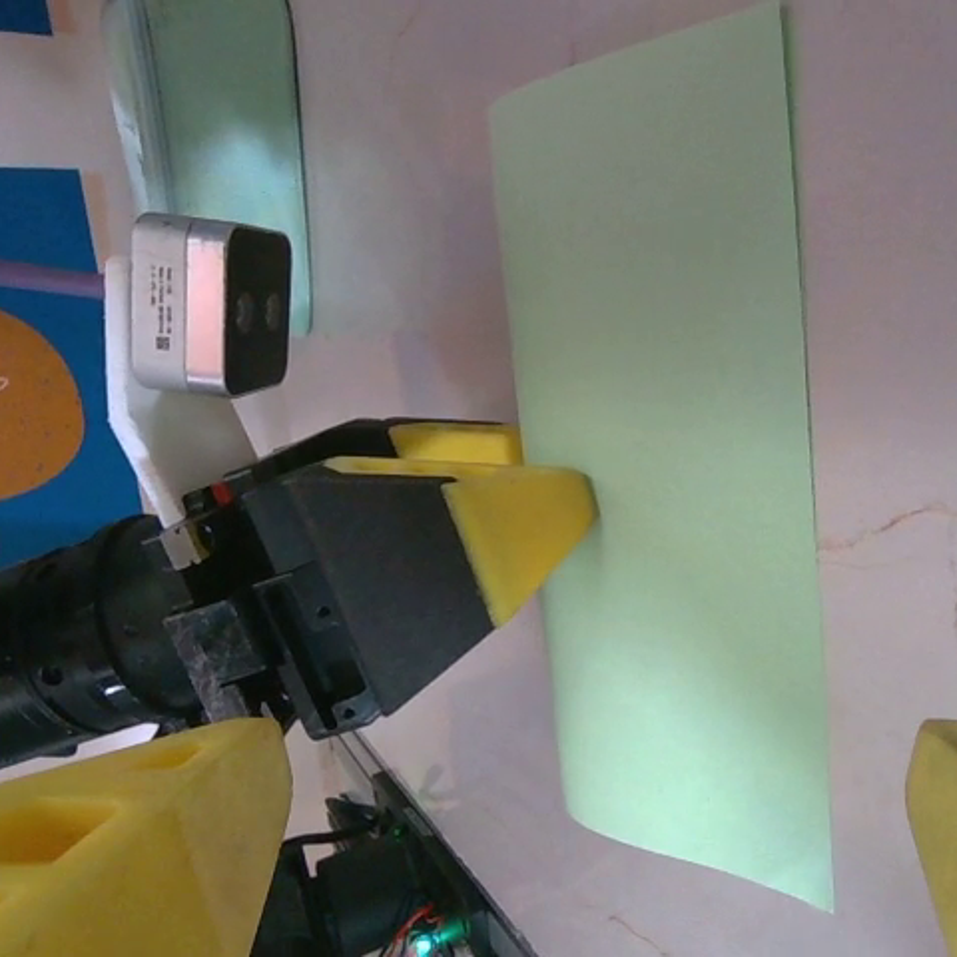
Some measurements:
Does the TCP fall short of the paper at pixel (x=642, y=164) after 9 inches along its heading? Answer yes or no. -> no
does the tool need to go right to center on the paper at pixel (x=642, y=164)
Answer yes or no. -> yes
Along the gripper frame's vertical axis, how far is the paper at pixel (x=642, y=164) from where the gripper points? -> up 2.1 inches
